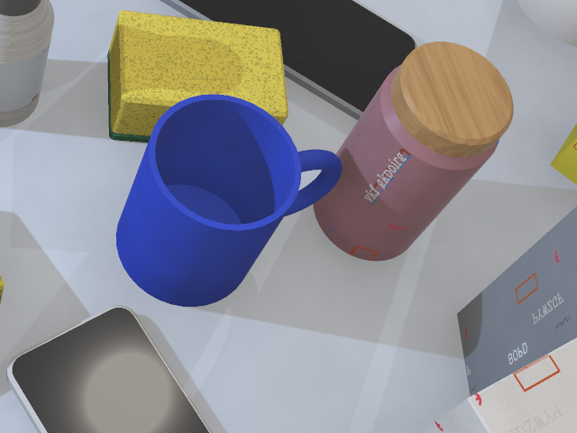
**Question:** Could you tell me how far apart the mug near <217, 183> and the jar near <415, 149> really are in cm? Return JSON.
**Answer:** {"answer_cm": 11.8}

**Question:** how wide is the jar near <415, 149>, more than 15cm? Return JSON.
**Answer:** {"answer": false}

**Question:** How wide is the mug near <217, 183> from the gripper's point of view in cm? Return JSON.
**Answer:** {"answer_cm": 6.9}

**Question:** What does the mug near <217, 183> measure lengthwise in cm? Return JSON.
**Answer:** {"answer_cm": 10.9}

